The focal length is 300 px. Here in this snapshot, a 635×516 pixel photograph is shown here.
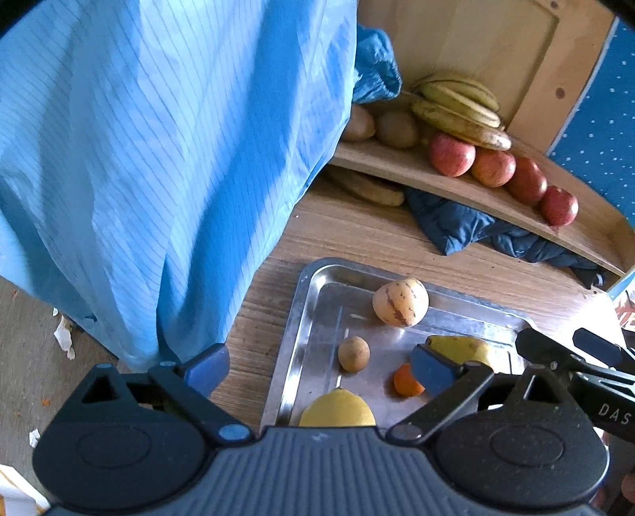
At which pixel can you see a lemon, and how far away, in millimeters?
(337, 408), 161 millimeters

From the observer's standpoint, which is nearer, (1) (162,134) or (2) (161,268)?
(1) (162,134)

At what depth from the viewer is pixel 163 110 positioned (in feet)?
0.305

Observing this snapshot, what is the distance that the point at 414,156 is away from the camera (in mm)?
305

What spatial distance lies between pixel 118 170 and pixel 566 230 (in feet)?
1.679

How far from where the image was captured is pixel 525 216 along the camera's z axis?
12.09 inches

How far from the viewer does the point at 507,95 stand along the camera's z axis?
271mm

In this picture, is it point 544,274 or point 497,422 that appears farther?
point 544,274

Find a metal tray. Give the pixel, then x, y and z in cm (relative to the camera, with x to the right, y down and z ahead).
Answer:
[313, 313], at (-0.6, 3.0, 24.5)

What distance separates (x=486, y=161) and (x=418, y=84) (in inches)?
4.67

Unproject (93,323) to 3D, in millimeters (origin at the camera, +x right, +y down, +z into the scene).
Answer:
(-294, 60, 291)

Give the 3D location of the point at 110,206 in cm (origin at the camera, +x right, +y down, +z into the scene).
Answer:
(-10.1, -3.4, 11.1)

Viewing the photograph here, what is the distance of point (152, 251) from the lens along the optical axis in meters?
0.139

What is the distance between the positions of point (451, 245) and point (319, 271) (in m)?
0.168

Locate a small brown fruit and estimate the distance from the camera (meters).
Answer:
(353, 355), 0.213 meters

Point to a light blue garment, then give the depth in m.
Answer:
[159, 159], 0.107 m

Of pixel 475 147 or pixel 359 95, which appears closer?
pixel 359 95

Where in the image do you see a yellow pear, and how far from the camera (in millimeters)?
[459,349], 207 millimeters

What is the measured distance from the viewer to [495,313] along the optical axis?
0.273 m

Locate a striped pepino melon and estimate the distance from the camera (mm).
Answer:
(400, 303), 221 mm

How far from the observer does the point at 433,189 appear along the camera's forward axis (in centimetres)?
28.8

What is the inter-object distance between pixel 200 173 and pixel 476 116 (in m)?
0.279

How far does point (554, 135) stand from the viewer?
291 mm
